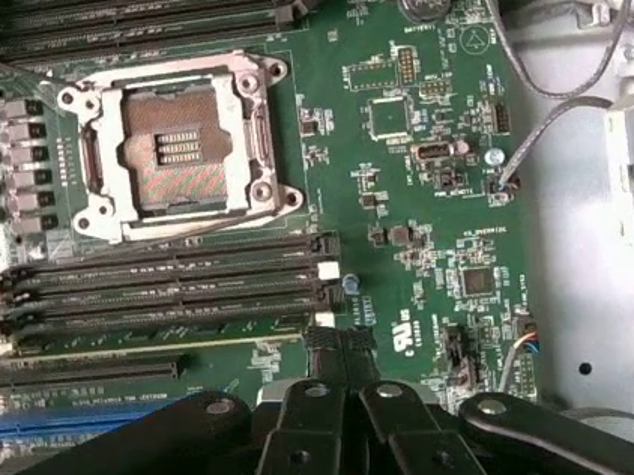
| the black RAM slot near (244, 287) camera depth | 25.8 cm |
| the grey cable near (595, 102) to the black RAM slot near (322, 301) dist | 12.8 cm |
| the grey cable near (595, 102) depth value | 19.1 cm |
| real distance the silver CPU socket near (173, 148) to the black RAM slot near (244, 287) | 6.8 cm |
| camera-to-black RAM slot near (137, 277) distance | 26.0 cm |
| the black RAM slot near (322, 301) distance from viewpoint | 24.5 cm |
